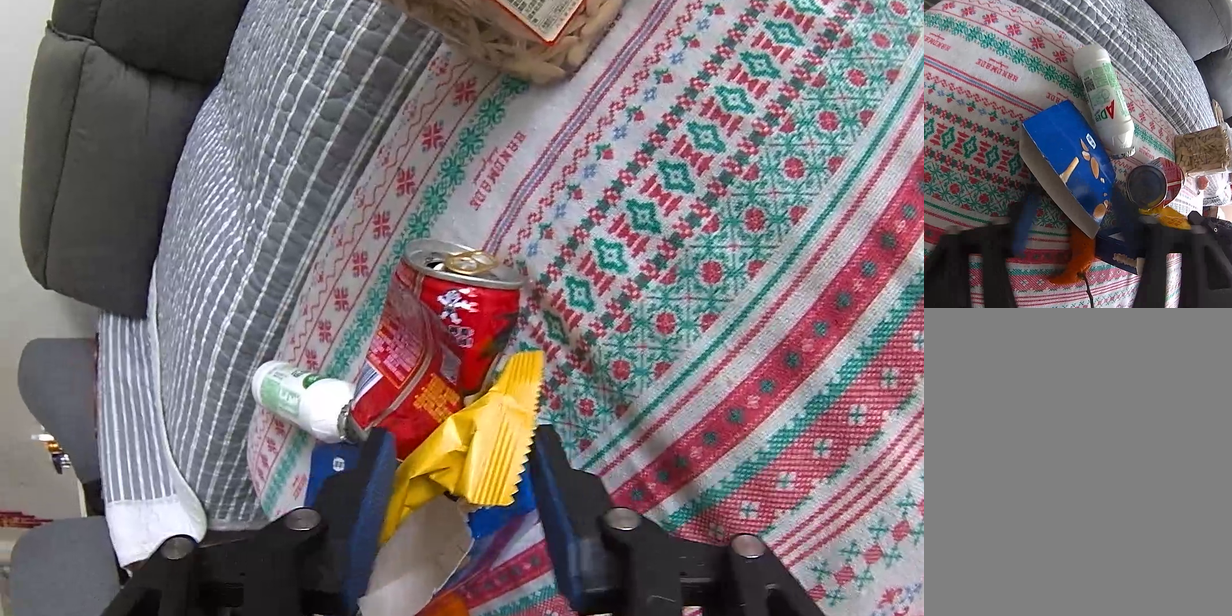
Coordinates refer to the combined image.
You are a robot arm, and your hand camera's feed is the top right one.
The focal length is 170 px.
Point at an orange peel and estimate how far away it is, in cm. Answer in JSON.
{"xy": [1078, 258], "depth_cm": 12.1}
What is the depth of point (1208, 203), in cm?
98.3
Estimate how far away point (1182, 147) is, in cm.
30.2
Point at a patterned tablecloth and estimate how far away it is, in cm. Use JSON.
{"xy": [943, 112], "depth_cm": 9.4}
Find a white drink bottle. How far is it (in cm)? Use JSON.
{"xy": [1104, 99], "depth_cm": 15.3}
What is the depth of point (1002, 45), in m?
0.128
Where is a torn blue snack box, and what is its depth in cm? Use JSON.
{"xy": [1070, 162], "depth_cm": 12.1}
